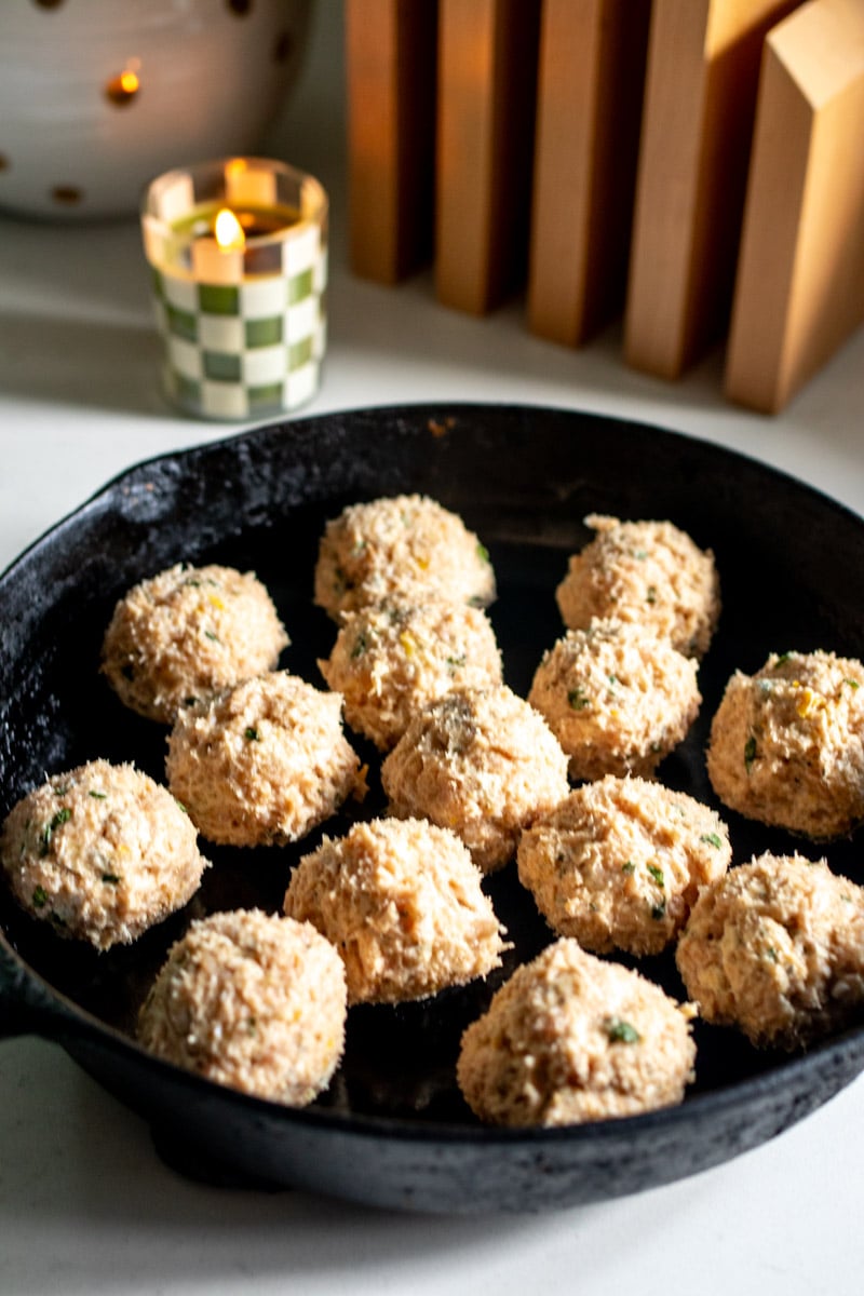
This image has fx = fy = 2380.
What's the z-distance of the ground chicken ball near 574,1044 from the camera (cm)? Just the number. 55.1
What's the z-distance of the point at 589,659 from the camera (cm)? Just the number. 64.8
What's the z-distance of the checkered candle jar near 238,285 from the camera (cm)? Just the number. 73.9
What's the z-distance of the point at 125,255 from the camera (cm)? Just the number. 86.8
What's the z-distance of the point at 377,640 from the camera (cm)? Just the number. 65.7
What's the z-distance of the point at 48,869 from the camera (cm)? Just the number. 59.8
